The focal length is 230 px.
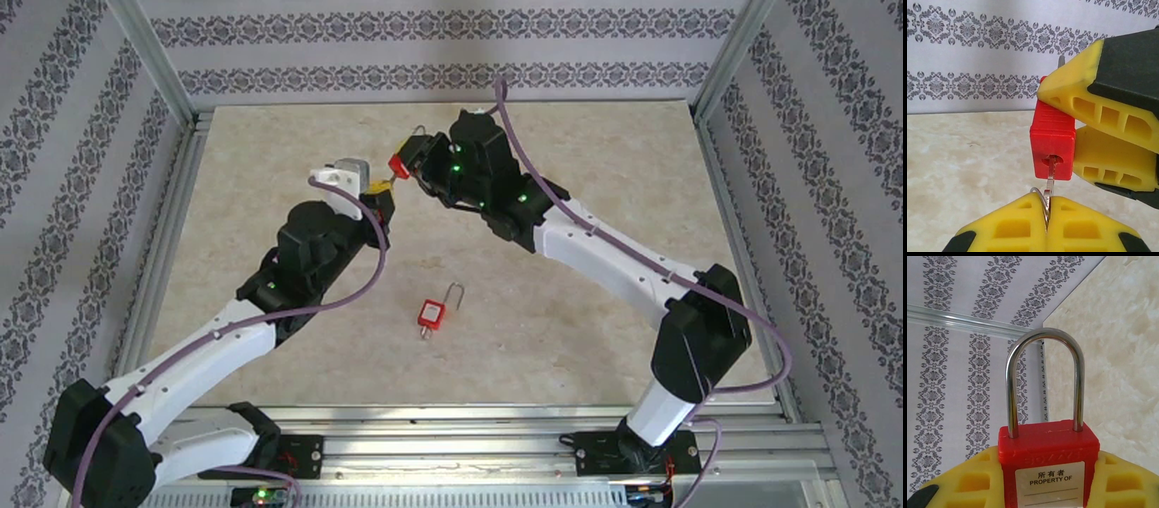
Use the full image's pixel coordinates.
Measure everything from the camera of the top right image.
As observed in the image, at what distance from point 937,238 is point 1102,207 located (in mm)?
295

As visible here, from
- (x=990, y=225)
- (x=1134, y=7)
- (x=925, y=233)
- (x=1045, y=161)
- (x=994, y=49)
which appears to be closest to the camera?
(x=990, y=225)

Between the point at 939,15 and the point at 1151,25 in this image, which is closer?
the point at 939,15

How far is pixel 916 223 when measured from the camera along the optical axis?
1.137 ft

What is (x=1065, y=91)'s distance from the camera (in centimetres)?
9.8

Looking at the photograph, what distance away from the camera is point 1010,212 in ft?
0.250

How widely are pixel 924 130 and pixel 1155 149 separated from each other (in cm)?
50.6

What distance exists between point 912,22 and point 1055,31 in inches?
11.95

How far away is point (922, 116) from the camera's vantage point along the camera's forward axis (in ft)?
1.758

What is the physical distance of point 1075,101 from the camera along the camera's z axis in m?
0.100

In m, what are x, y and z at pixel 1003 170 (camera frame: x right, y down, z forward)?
(-0.059, 0.089, 0.464)

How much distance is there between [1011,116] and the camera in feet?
2.026

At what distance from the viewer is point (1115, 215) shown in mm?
433

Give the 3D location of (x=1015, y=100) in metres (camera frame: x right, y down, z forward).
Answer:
(-0.048, -0.070, 0.630)

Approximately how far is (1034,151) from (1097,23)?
565mm

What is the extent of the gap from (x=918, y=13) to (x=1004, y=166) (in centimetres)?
33.1

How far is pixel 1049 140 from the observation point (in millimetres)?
103

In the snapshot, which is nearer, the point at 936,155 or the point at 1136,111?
the point at 1136,111

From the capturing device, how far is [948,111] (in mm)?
573

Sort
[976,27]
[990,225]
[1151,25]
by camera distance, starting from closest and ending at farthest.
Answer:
[990,225] < [976,27] < [1151,25]

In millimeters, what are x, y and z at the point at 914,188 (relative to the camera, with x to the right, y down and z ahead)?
(-199, 105, 391)

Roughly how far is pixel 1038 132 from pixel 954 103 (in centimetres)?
50.6

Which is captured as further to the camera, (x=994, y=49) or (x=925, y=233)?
(x=994, y=49)
